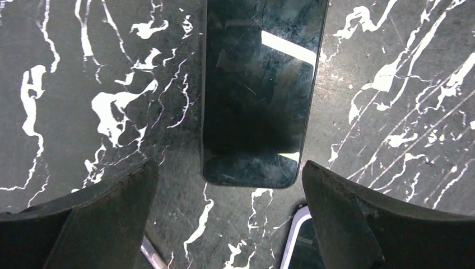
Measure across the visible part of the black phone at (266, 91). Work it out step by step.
Actual size ≈ 6.9 cm
Edge pixels: (203, 89), (311, 94)
Size in pixels = √((311 - 203)² + (94 - 89)²) = 108 px
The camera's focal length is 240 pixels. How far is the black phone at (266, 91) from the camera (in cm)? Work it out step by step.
Distance = focal length × actual size / size in pixels = 240 × 6.9 / 108 = 15.3 cm
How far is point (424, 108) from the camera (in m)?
0.168
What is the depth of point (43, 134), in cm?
17.2
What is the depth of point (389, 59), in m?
0.157
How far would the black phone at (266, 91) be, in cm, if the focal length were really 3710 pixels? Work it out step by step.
Distance = focal length × actual size / size in pixels = 3710 × 6.9 / 108 = 237.0 cm
